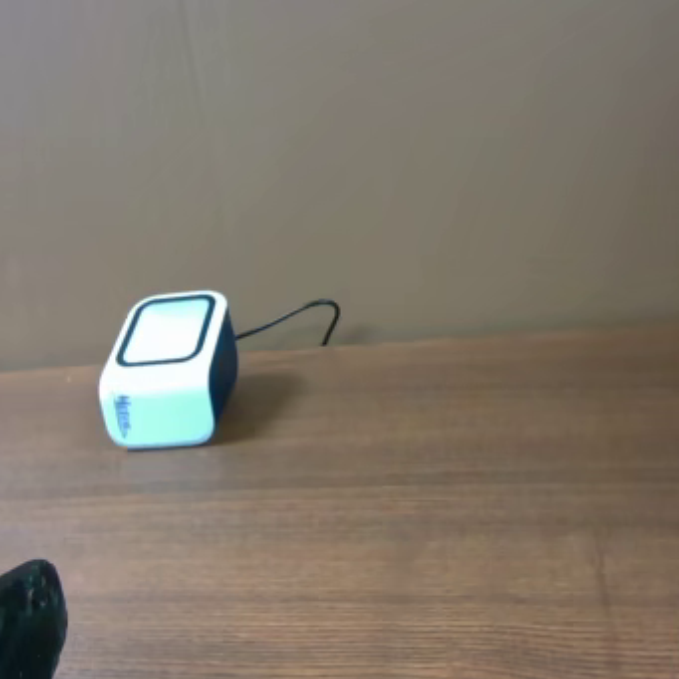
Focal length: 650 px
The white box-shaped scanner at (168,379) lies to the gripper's left.
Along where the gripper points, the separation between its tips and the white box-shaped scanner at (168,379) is 36 cm.
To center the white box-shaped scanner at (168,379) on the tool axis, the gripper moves 16 cm to the left and 15 cm down.
